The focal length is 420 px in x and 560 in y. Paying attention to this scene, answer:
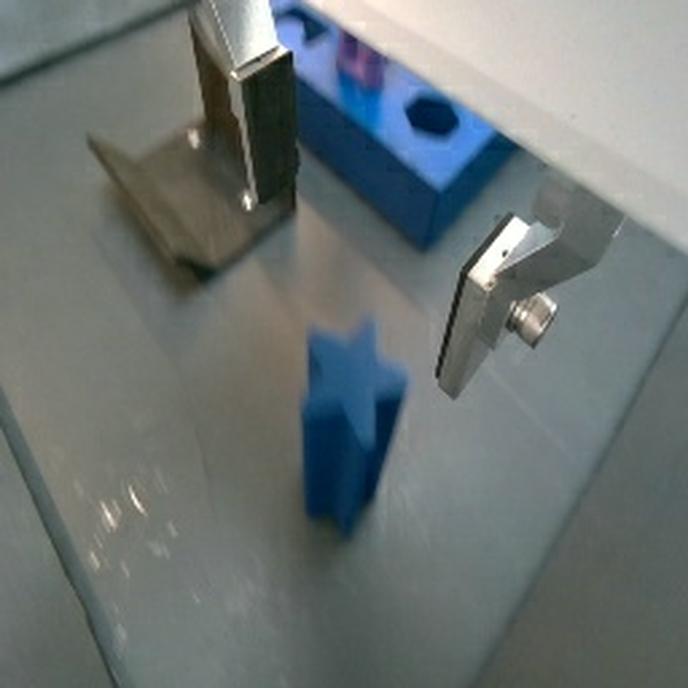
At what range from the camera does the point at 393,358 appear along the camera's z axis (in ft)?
0.939

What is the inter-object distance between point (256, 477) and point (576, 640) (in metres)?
0.173

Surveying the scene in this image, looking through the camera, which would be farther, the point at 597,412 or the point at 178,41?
the point at 178,41

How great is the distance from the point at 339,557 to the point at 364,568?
0.046 feet

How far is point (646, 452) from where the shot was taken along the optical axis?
241 millimetres

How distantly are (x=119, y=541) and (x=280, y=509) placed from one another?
0.089 meters

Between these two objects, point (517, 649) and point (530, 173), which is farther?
point (530, 173)

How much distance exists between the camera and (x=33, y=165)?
1.145ft

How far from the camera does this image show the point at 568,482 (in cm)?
25.5

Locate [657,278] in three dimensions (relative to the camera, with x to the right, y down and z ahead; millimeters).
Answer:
(254, -39, 329)

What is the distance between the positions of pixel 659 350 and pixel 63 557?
39.7cm

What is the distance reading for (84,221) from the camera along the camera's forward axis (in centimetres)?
32.5

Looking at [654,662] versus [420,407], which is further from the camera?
[420,407]

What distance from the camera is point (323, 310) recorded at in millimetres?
300

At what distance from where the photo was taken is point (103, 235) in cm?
32.0

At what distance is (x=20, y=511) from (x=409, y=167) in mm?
281

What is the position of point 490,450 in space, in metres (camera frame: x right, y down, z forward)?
(0.096, 0.050, 0.261)

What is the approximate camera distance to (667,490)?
0.715 ft

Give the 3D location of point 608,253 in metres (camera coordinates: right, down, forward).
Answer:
(0.221, -0.055, 0.337)

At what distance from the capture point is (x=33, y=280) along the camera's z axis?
299 mm

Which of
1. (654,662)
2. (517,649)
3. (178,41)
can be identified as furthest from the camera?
(178,41)

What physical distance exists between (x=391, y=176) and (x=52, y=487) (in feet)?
0.880

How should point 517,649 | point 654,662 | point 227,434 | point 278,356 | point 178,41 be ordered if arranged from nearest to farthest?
point 654,662 → point 517,649 → point 227,434 → point 278,356 → point 178,41
